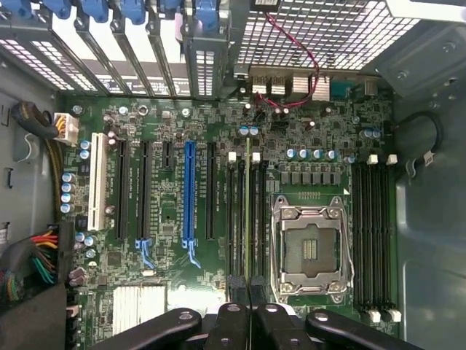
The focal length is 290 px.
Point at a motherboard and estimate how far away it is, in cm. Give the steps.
Location: (188, 195)
Edge pixels: (75, 222), (393, 215)
Span in the image = sqrt((393 - 75)**2 + (222 - 215)**2) = 318 px
Real span ~ 30.4 cm
Depth = focal length * real span / span in the image = 290 * 30.4 / 318 = 27.7 cm
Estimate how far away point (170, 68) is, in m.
0.214
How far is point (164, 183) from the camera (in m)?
0.270
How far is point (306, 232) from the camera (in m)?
0.275
